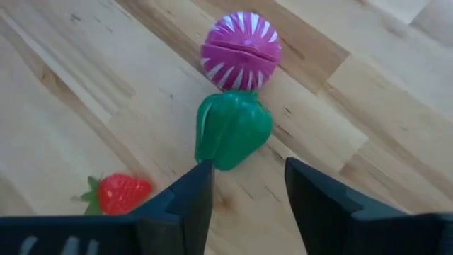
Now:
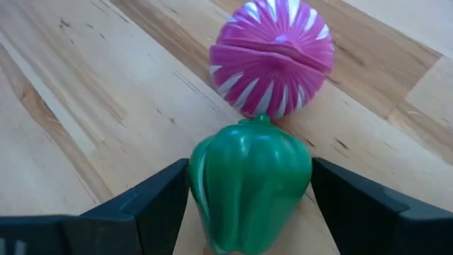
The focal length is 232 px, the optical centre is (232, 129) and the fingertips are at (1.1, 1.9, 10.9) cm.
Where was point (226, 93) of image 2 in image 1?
[213, 77]
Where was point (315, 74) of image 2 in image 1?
[269, 64]
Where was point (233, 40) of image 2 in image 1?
[216, 42]
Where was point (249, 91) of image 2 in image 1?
[227, 75]
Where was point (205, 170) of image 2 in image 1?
[207, 117]
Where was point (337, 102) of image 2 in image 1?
[285, 82]
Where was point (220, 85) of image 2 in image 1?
[208, 71]
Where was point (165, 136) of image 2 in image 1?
[167, 107]
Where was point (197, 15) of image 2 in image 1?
[187, 16]
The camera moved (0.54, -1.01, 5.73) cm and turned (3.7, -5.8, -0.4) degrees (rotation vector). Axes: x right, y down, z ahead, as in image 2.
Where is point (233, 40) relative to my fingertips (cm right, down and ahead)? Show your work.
In image 1: (216, 42)
Lens distortion: small
Without the rotation = (216, 42) rotated by (-3.7, 5.8, 0.4) degrees = (240, 59)
Parallax in y = 59 − 40 = 19 px
Pixels from centre = 59 − 129 = -70 px
Depth = (focal length × move down − pixels from centre × move ahead) / parallax = (232 × (-1.01) − (-70) × 5.73) / 19 = (-234.32 − (-401.1)) / 19 = 166.78 / 19 = 8.8 cm
Right of the camera = (x − centre x) × depth / focal length = (233 − 232) × 8.8 / 232 = 0.0 cm
Down from the camera = (y − centre y) × depth / focal length = (40 − 129) × 8.8 / 232 = -3.4 cm
Offset = (right, down, depth) − fingertips = (0.0, -3.4, 8.8) − (1.1, 1.9, 10.9) = (-1.1, -5.3, -2.1) cm
Between the fingers? no
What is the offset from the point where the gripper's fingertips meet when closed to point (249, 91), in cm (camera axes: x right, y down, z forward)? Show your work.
In image 1: (227, 75)
Lens distortion: small
Without the rotation = (227, 75) rotated by (-3.7, 5.8, 0.4) degrees = (251, 91)
Parallax in x = 251 − 249 = 2 px, too small to triangulate
Estimated depth ≈ 9.3 cm
Right of the camera = (x − centre x) × depth / focal length = (249 − 232) × 9.3 / 232 = 0.7 cm
Down from the camera = (y − centre y) × depth / focal length = (91 − 129) × 9.3 / 232 = -1.5 cm
Offset = (right, down, depth) − fingertips = (0.7, -1.5, 9.3) − (1.1, 1.9, 10.9) = (-0.4, -3.4, -1.6) cm
Between the fingers? no
